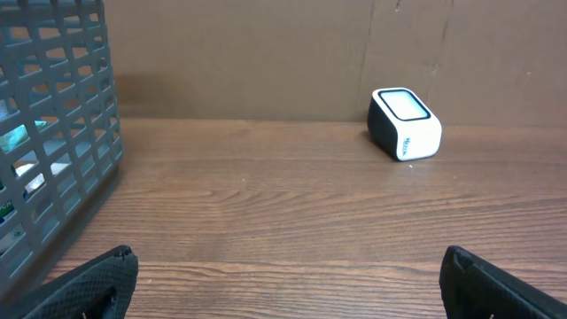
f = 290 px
**Question:** Say whether the point at (453, 94) is located less than 300 mm from the camera that shot this.
**Answer:** no

**Question:** How do the point at (87, 87) and the point at (455, 23) compare, which is closer to the camera?
**Answer:** the point at (87, 87)

**Question:** What's the z-distance of the point at (337, 192) from the camera?
**Answer:** 405 mm

**Question:** How far from the point at (87, 87) is the point at (455, 23)?
**Answer:** 603 mm

**Question:** The point at (78, 106) or the point at (25, 44), farther from camera?
**Answer:** the point at (78, 106)

**Question:** Estimate the real-world distance between the point at (78, 106) and the point at (337, 192).
**Answer:** 322 mm

